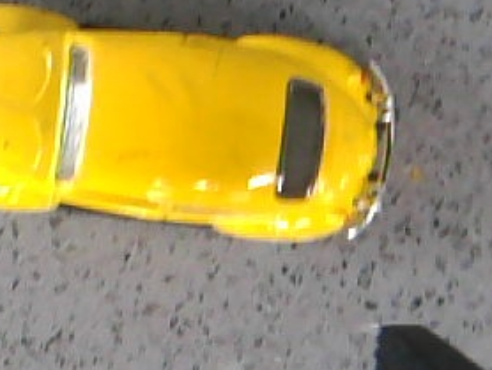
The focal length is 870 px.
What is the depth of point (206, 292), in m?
0.220
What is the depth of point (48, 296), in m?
0.224
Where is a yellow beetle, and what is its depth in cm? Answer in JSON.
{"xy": [161, 130], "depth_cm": 18.3}
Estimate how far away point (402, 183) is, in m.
0.216
